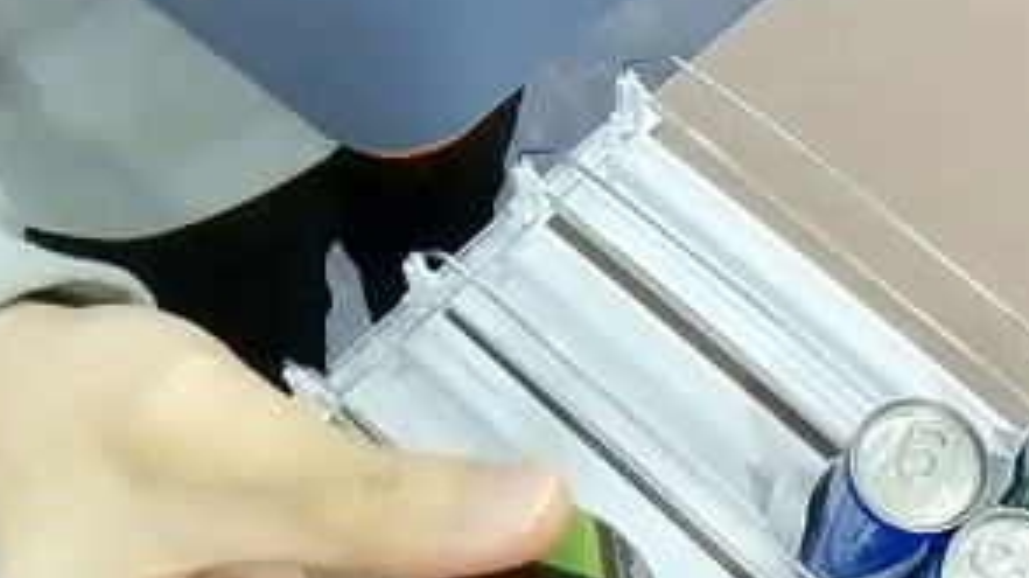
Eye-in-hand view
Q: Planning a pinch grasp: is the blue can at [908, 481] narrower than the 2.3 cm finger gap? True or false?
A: False.
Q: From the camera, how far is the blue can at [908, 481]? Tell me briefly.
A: Measured from the camera, the blue can at [908, 481] is 43.0 cm away.
